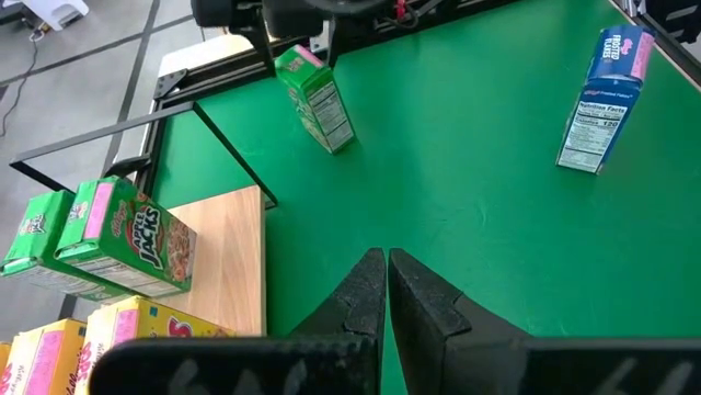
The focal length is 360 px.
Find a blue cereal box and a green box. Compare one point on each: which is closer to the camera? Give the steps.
Blue cereal box: pixel (624, 45), depth ≈ 29.7 cm
Green box: pixel (305, 75), depth ≈ 38.6 cm
Compare the depths: 29.7 < 38.6
Answer: blue cereal box
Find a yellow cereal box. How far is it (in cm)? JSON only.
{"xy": [135, 318], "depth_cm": 23.3}
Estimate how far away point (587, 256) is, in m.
0.340
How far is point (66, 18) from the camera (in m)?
2.999
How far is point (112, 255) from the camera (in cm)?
29.0
